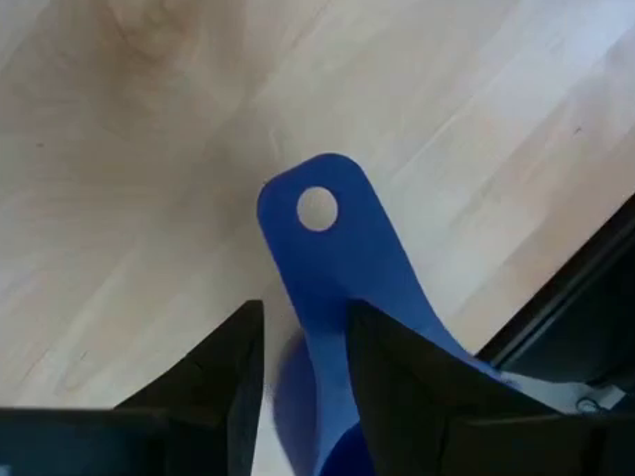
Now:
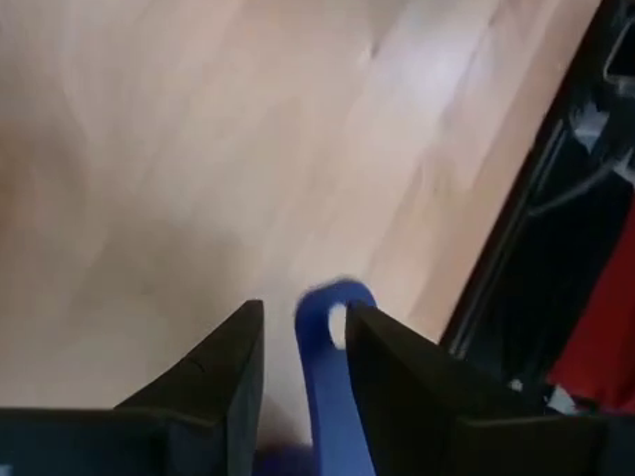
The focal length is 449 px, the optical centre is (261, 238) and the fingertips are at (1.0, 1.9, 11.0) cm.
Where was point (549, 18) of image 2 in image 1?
out of view
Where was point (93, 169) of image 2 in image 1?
[249, 26]
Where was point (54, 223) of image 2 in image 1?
[208, 71]
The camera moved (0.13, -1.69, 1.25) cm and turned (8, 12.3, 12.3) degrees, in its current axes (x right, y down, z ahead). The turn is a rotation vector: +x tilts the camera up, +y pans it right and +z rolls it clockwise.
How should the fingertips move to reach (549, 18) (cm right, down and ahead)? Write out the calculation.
Match in image 1: out of view, so can't triangulate
Depth ≈ 24.1 cm
Right of the camera ≈ 15.7 cm
Down from the camera ≈ -12.0 cm
From the fingertips = (right, down, depth) - fingertips = (15.7, -12.0, 24.1) - (1.0, 1.9, 11.0) = (14.7, -13.9, 13.1) cm
Would closing now pinch that exact spot? no
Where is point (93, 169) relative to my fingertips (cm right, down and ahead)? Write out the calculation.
Match in image 1: (249, 26)
Lens distortion: small
Without the rotation = (249, 26) rotated by (-8, -12.3, -12.3) degrees = (116, 109)
Shift in y = 109 - 169 = -60 px
Pixels from centre = 109 - 238 = -129 px
Depth = (focal length × move down - pixels from centre × move ahead) / shift = (449 × (-1.69) - (-129) × 1.25) / (-60) = (-758.81 - (-161.25)) / (-60) = -597.56 / (-60) = 10.0 cm
Right of the camera = (x - centre x) × depth / focal length = (93 - 261) × 10.0 / 449 = -3.7 cm
Down from the camera = (y - centre y) × depth / focal length = (169 - 238) × 10.0 / 449 = -1.5 cm
From the fingertips = (right, down, depth) - fingertips = (-3.7, -1.5, 10.0) - (1.0, 1.9, 11.0) = (-4.7, -3.4, -1.0) cm
Would closing now pinch that exact spot? no
